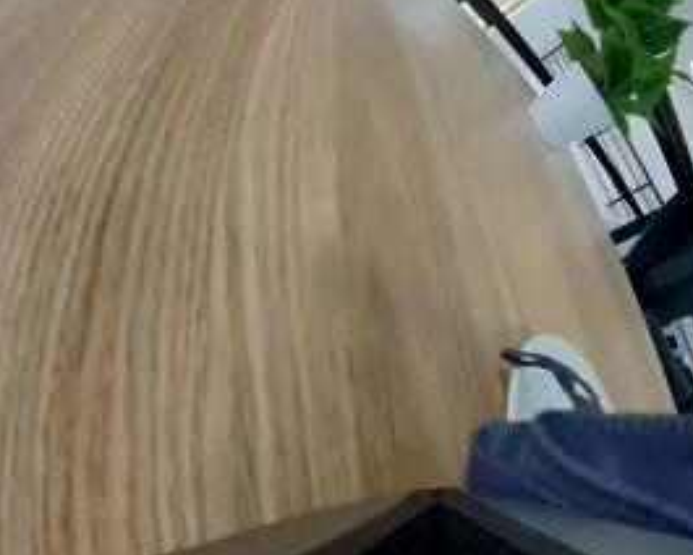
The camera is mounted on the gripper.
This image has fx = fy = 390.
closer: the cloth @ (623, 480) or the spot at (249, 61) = cloth @ (623, 480)
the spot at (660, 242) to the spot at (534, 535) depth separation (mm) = 893
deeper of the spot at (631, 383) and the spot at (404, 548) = spot at (631, 383)
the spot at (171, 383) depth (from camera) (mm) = 80
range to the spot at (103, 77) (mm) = 100
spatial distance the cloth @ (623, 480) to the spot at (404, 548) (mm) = 56
